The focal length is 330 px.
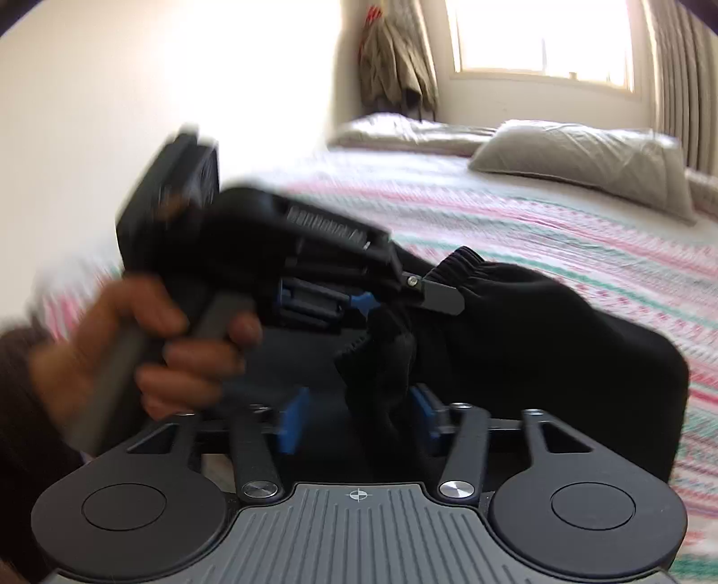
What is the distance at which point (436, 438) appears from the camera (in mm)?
83

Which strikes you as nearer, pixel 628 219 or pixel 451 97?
pixel 628 219

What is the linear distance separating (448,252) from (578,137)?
678 mm

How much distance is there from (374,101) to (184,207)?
2.521 metres

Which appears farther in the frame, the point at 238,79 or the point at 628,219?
the point at 238,79

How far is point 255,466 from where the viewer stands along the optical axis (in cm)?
6.4

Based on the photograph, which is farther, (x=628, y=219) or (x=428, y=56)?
(x=428, y=56)

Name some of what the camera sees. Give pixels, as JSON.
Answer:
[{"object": "bright window", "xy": [543, 40]}]

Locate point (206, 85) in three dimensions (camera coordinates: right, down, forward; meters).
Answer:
(-0.789, -1.147, 1.287)

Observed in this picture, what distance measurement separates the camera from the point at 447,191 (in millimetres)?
675

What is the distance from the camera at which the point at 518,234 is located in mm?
460

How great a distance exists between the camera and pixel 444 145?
1.097 meters

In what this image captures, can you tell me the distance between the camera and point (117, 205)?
115.3 cm

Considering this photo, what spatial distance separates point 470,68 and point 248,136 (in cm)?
174.2

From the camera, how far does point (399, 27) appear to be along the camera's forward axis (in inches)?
73.60

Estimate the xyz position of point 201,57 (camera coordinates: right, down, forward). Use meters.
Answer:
(-0.809, -1.277, 1.190)

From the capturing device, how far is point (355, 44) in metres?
1.996

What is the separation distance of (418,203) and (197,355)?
547 millimetres
